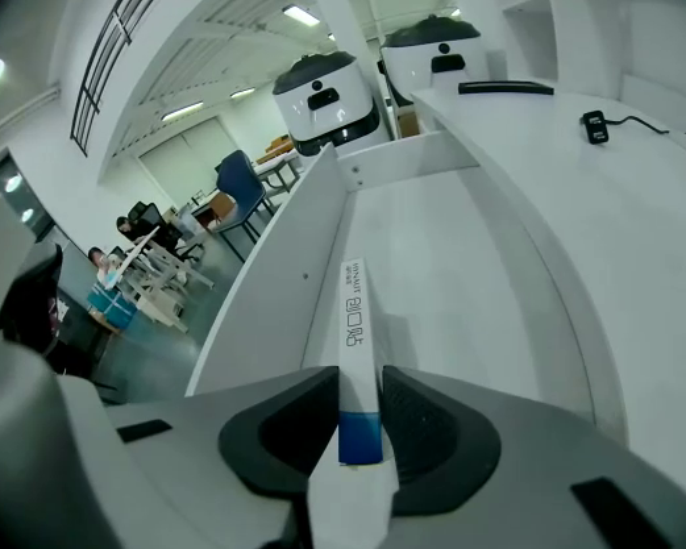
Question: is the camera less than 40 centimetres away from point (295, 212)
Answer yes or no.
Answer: Yes

